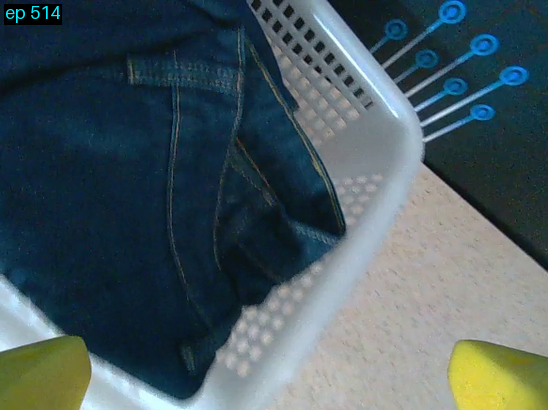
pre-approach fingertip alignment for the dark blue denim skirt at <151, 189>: left: 62 millimetres / up: 2 millimetres
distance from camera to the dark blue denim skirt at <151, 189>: 192 millimetres
